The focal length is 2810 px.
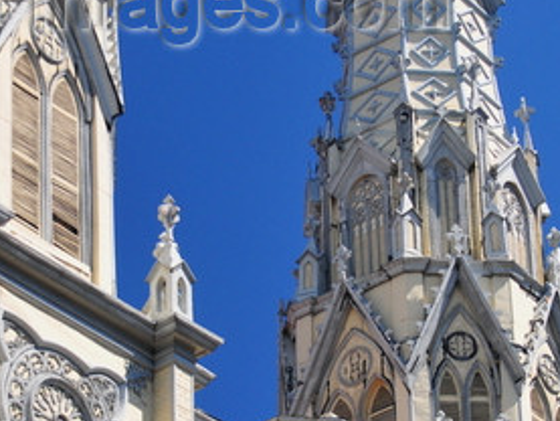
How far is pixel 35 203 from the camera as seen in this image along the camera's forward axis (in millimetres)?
33477

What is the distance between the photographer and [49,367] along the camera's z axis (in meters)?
31.8

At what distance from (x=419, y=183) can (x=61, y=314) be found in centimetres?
1161

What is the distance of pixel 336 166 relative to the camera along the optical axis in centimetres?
4411

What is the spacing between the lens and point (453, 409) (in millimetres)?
40417

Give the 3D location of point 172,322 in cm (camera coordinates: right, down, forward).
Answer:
(-126, 132, 3320)

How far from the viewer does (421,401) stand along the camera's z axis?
40.1 m

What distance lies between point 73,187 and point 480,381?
8859 mm

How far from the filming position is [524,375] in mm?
40796

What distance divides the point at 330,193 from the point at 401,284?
9.41ft

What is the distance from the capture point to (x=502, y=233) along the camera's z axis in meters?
42.3

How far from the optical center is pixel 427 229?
42357mm

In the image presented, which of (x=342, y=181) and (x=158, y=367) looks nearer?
(x=158, y=367)

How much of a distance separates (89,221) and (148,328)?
175 cm

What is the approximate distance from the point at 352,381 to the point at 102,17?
7.90 m

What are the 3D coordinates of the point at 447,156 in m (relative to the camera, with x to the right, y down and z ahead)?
(2.57, -0.82, 43.06)

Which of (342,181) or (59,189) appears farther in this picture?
(342,181)

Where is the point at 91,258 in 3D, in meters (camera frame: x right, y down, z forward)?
(-2.25, 0.57, 33.85)

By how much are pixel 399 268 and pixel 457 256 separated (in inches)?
35.1

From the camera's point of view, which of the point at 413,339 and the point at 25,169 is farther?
the point at 413,339

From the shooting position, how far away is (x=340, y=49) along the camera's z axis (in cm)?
4568
